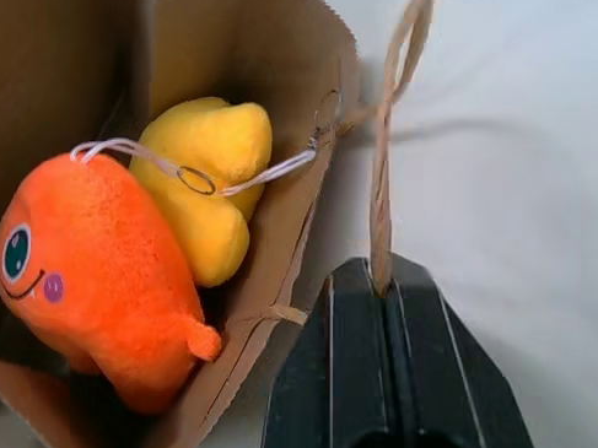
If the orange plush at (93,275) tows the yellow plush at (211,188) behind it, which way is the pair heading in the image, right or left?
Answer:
left
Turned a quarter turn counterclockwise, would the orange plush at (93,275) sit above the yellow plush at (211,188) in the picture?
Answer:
no
